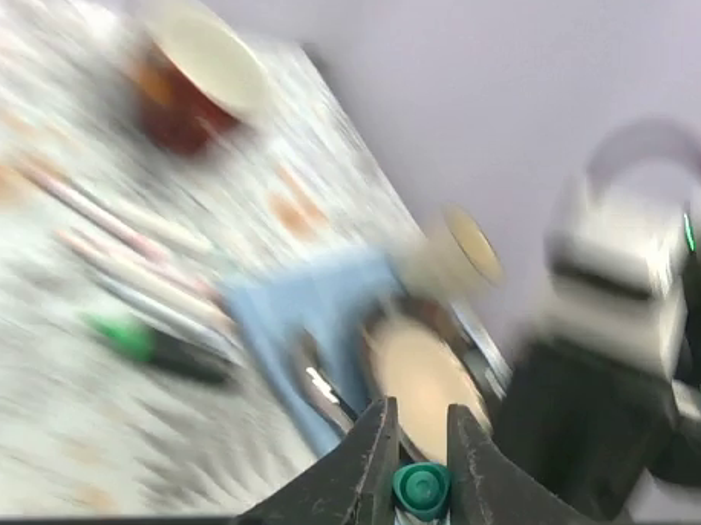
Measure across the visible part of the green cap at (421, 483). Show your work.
Actual size ≈ 1.1 cm
Endpoints: (421, 463), (421, 519)
Apparent size = 519 - 463 = 56 px
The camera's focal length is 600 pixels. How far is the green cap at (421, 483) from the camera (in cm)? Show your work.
Distance from the camera = focal length · actual size / apparent size = 600 · 1.1 / 56 = 11.8 cm
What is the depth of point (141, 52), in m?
0.425
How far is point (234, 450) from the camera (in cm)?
38.8
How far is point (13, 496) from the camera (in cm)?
27.8
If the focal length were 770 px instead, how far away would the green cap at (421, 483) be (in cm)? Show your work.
Distance from the camera = focal length · actual size / apparent size = 770 · 1.1 / 56 = 15.1 cm
